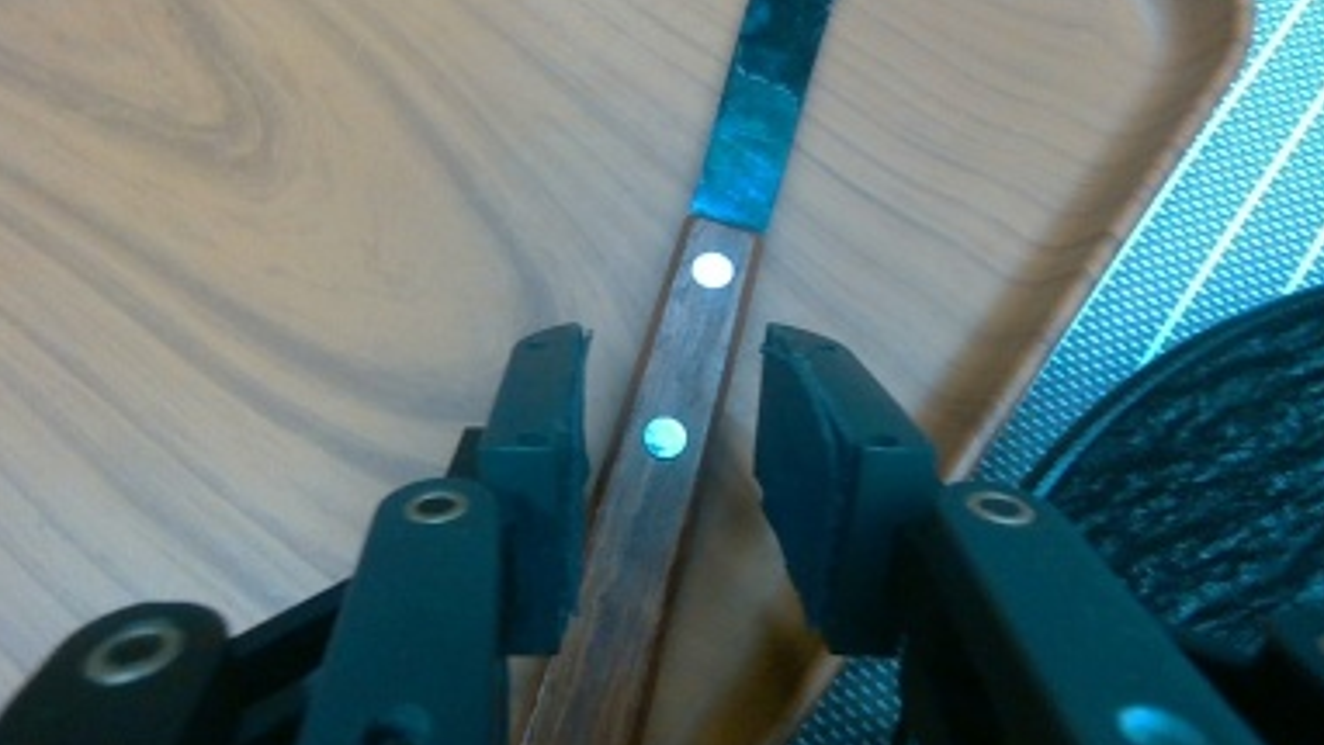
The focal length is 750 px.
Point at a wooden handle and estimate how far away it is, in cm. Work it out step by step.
Position in the image: (580, 743)
Opposite edges: (598, 497), (688, 524)
Size in the image = √((688 - 598)² + (524 - 497)²) = 94 px
Real size ≈ 1.2 cm
Distance = focal length · real size / size in the image = 750 · 1.2 / 94 = 9.6 cm
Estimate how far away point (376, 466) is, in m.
0.112
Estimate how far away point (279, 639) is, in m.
0.066
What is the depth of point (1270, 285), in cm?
12.8
